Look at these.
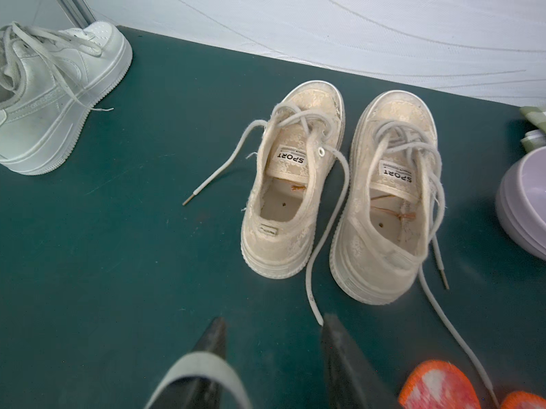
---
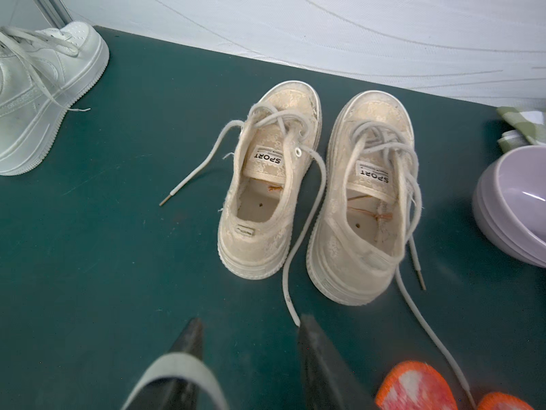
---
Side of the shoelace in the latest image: left.
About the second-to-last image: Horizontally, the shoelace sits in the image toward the left.
